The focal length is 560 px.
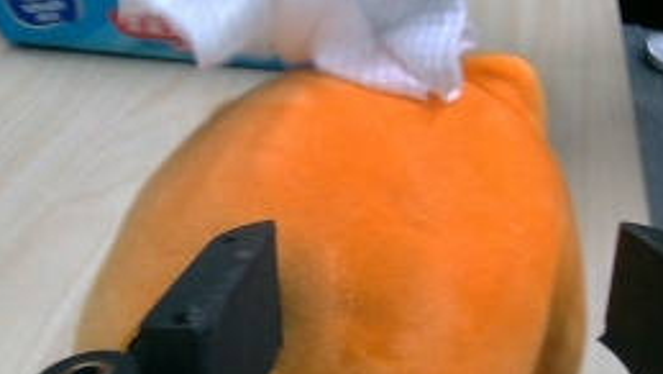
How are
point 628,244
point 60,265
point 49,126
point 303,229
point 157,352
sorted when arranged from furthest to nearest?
point 49,126 → point 60,265 → point 303,229 → point 628,244 → point 157,352

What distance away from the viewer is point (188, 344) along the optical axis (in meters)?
0.07

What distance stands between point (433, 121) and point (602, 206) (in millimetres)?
160

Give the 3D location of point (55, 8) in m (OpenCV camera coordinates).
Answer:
(-0.133, -0.086, 0.293)

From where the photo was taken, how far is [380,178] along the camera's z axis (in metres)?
0.12

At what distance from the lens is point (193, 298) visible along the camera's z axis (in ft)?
0.24

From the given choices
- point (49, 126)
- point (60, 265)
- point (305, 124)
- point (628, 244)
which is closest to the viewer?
point (628, 244)

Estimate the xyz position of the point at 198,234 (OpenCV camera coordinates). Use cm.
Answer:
(-2.4, 0.9, 10.6)

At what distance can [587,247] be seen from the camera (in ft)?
0.77

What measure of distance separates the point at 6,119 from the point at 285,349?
243 millimetres

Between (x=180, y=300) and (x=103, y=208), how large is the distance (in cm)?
18.9

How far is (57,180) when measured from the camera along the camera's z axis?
0.26 m

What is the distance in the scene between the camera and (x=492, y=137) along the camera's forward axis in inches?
5.27

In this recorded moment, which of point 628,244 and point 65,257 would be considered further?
point 65,257

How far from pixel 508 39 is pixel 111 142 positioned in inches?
9.33

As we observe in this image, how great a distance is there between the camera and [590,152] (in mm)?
279

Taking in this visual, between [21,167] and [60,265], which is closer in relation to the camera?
[60,265]

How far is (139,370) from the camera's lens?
0.07 metres

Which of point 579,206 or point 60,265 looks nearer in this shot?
point 60,265

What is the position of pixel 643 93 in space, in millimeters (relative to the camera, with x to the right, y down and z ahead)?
(824, -249, 1398)

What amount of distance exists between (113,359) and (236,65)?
26.2 cm

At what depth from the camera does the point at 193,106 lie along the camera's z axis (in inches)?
11.48
